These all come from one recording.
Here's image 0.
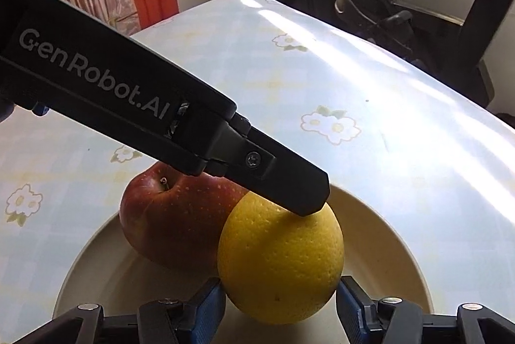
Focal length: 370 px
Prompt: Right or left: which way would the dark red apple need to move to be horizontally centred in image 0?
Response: right

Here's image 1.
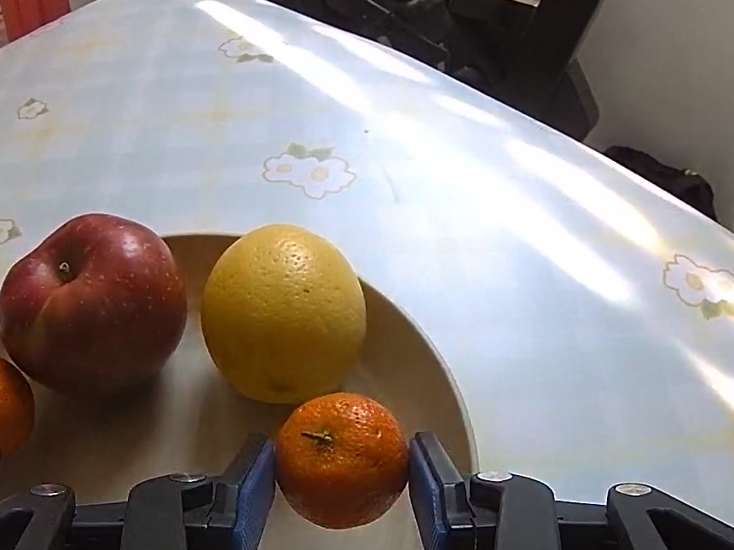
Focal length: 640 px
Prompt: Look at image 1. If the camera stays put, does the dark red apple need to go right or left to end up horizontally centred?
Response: right

